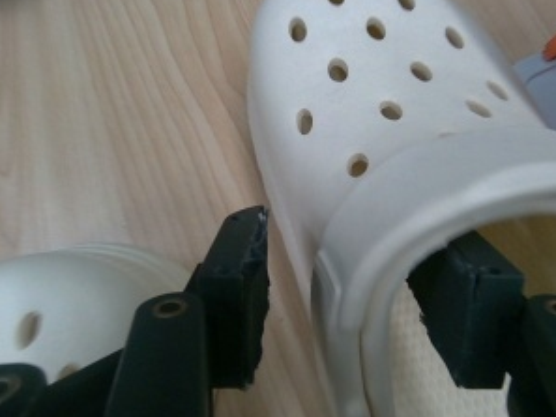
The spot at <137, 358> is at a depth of 6.0 centimetres.
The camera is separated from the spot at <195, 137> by 20.6 centimetres.
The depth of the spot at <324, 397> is 15.9 centimetres.
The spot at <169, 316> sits 6.9 centimetres from the camera.
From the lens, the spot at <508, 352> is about 7.1 centimetres away.
